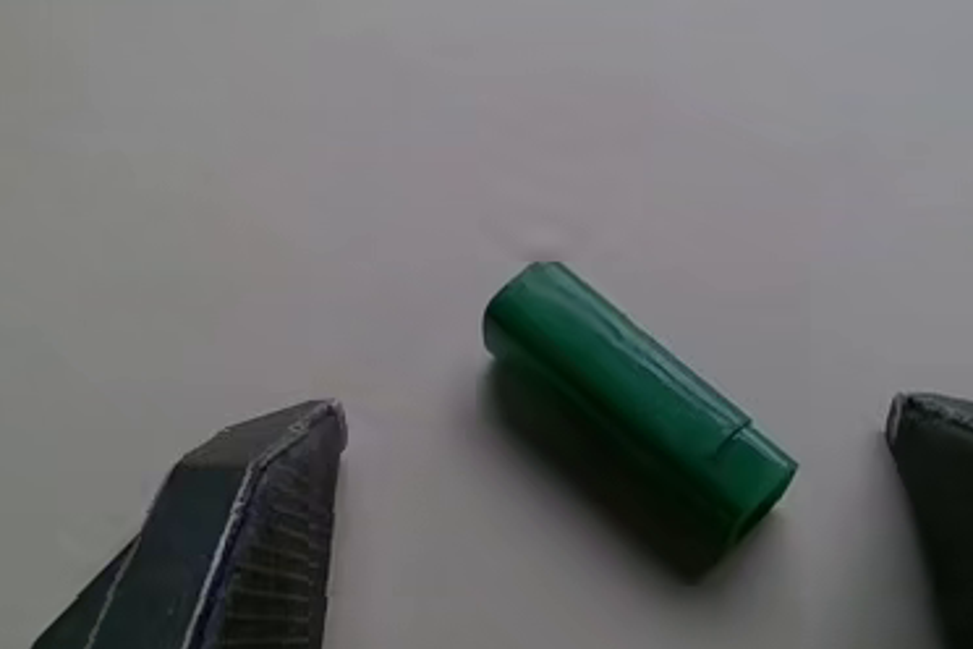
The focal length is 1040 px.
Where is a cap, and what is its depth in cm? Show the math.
Pixel: (634, 404)
Edges: (500, 288), (771, 510)
Span in the image = √((771 - 500)² + (510 - 288)²) = 350 px
True span ≈ 3.2 cm
Distance from the camera = focal length · true span / span in the image = 1040 · 3.2 / 350 = 9.5 cm
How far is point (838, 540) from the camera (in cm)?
9.9
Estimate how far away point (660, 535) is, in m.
0.101
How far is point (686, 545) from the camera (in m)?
0.100
